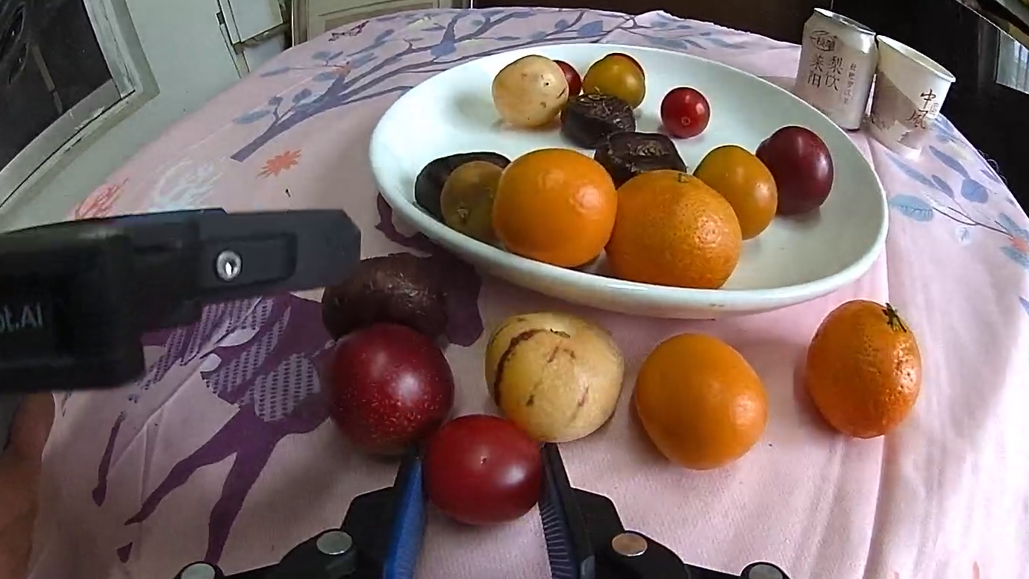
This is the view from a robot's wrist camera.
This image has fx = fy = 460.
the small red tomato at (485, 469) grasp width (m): 0.030
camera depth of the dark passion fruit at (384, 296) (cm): 13.4
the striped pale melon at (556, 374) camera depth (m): 0.117
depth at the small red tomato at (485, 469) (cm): 10.8
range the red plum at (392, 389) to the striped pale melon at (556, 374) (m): 0.043
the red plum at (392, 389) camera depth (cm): 12.0
